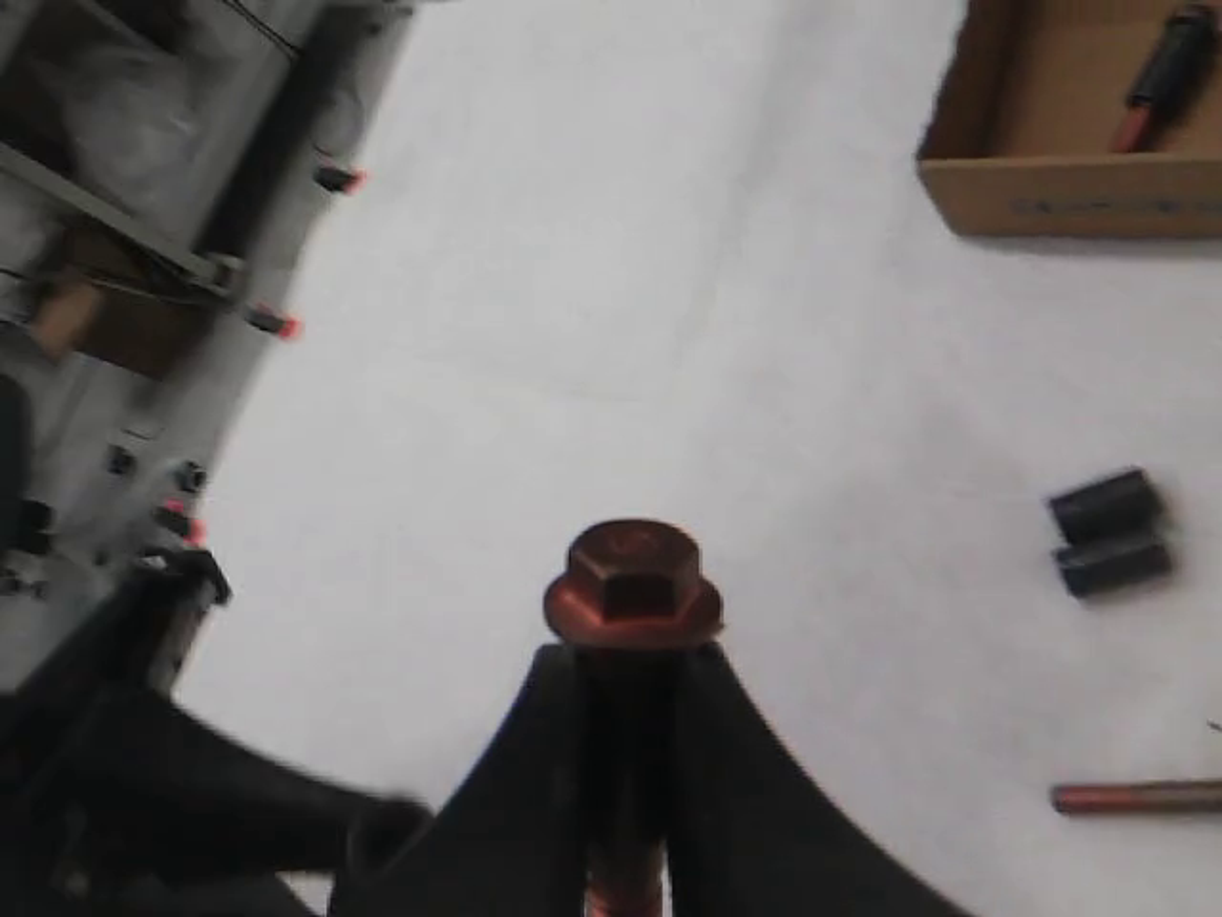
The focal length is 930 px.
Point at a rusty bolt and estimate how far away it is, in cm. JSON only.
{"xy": [634, 591], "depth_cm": 10.0}
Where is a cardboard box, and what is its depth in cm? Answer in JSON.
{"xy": [1016, 161], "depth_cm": 35.6}
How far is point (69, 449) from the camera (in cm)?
275.2
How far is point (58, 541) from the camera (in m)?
2.56
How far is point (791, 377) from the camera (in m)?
0.45
